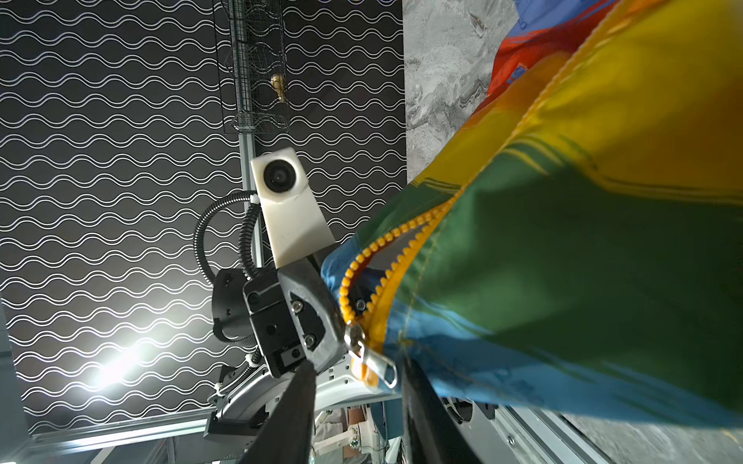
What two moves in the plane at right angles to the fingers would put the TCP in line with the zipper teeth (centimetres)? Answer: 0.4 left, then 1.7 up
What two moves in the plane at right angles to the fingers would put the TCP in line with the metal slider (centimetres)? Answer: 0.7 right, then 0.2 up
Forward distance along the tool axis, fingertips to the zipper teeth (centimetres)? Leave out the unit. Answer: 2.7
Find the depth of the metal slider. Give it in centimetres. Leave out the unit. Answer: 9.7
